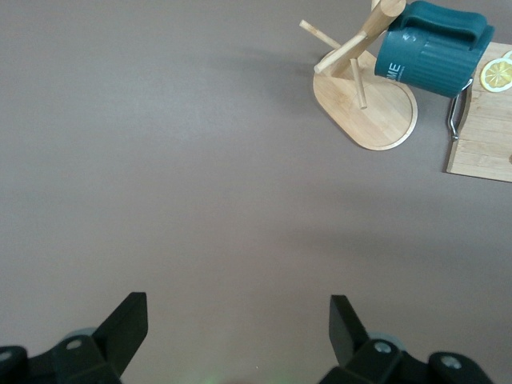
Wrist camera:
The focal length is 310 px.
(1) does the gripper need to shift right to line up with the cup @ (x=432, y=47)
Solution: yes
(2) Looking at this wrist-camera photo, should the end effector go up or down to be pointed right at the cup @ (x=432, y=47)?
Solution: up
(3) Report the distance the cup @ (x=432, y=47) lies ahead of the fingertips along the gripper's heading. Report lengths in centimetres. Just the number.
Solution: 17.5
